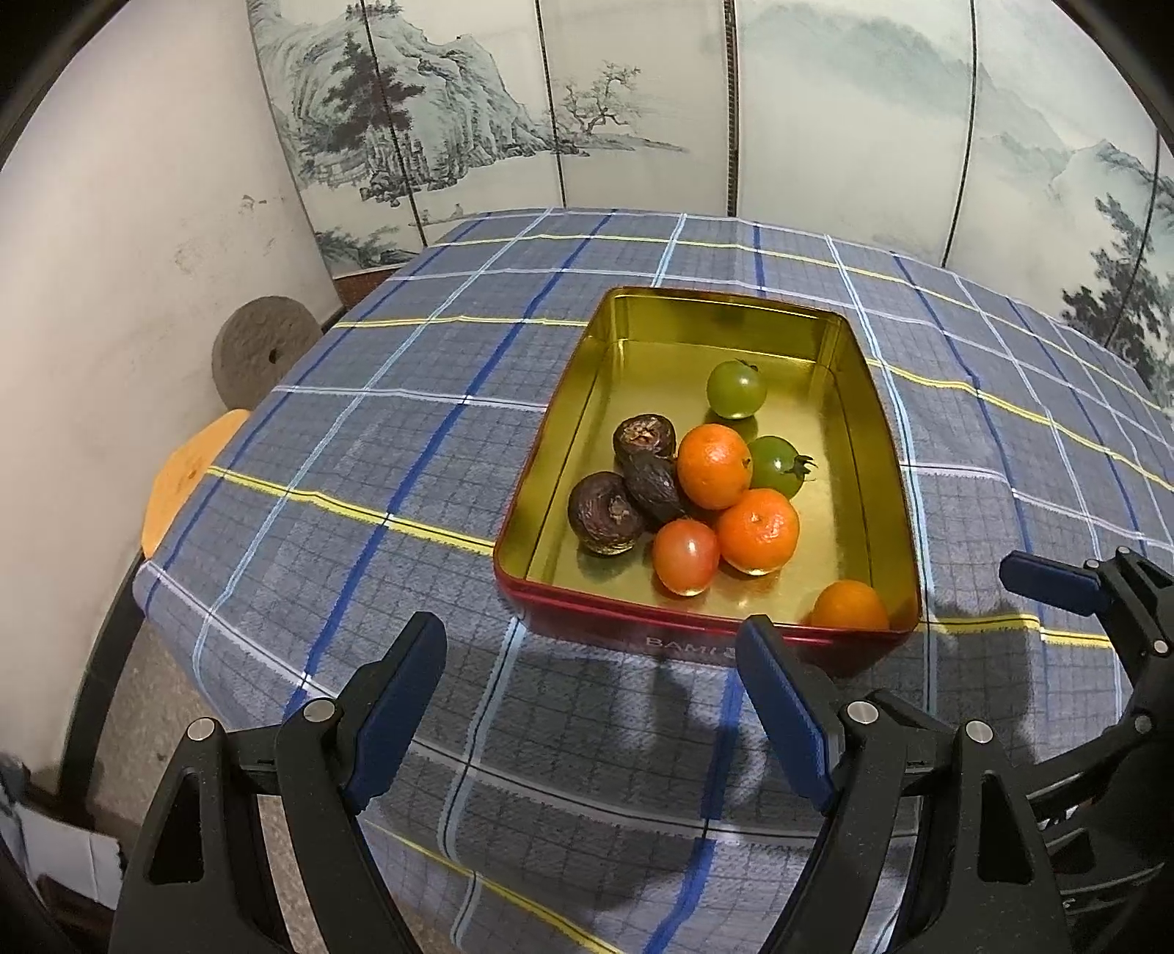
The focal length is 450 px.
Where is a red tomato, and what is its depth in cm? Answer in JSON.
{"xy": [684, 556], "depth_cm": 18.8}
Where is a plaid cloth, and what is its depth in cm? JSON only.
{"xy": [353, 456], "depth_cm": 28.8}
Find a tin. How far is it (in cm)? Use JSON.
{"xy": [866, 412], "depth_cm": 22.3}
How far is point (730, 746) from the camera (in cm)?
16.0
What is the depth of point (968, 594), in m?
0.18
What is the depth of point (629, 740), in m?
0.17
